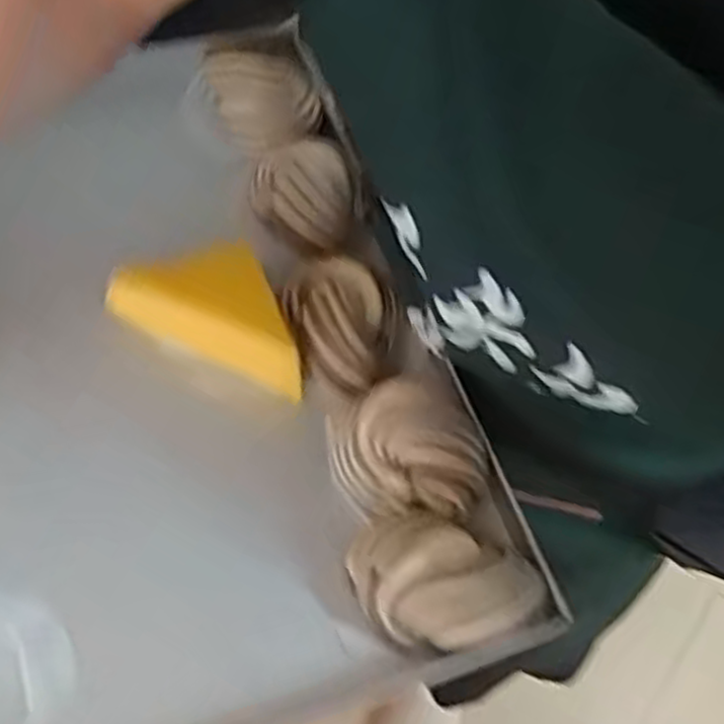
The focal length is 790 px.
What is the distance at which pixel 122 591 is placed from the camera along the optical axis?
424 mm

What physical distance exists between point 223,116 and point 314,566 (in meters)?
0.317

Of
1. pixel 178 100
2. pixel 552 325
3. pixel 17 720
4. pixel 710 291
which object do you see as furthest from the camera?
pixel 178 100

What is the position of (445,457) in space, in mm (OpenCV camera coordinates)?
(44, 50, 415)

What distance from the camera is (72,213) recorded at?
49.8cm

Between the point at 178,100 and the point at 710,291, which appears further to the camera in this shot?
the point at 178,100

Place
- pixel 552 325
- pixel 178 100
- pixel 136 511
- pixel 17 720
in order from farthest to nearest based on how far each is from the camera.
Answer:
pixel 178 100
pixel 136 511
pixel 17 720
pixel 552 325

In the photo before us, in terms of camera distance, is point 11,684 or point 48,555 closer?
point 11,684

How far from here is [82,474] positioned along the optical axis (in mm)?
455

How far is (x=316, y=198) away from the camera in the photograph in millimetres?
489

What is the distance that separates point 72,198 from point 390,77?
272 millimetres

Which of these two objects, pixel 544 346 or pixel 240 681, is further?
pixel 240 681

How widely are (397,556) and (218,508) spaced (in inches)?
4.67

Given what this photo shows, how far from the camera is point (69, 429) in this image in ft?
1.524

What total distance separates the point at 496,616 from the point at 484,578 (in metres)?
0.018

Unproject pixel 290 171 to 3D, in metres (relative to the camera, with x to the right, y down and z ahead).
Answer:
(-0.044, -0.117, 0.486)

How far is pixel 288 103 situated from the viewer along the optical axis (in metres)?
0.537

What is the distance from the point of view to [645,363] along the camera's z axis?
0.292 metres

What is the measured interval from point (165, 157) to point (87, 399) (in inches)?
7.01

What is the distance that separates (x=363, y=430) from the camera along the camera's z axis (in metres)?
0.429

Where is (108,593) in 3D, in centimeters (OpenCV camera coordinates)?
(-13.5, 12.4, 42.2)

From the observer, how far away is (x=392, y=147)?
1.038 feet

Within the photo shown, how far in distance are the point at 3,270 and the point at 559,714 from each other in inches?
42.87
